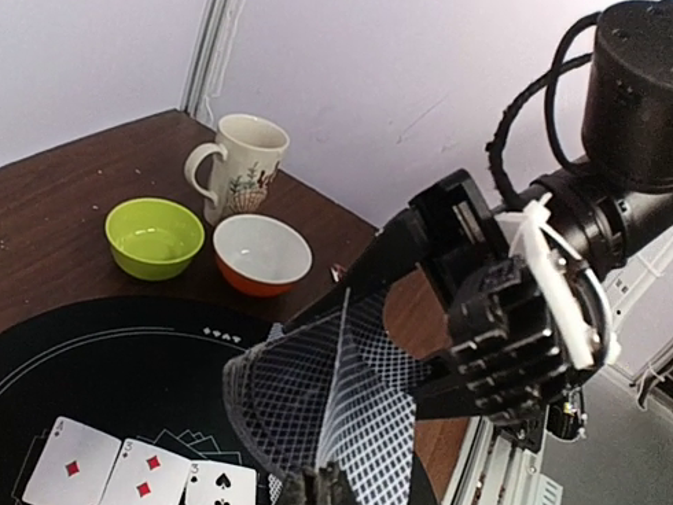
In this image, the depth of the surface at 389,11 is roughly 26.0 inches.
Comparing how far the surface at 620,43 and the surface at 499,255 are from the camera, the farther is the surface at 499,255.
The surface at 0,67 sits 17.9 inches from the camera.
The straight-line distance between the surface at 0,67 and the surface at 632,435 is 41.4 inches.
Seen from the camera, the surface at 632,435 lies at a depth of 23.2 inches.
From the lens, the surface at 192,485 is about 13.2 inches away.
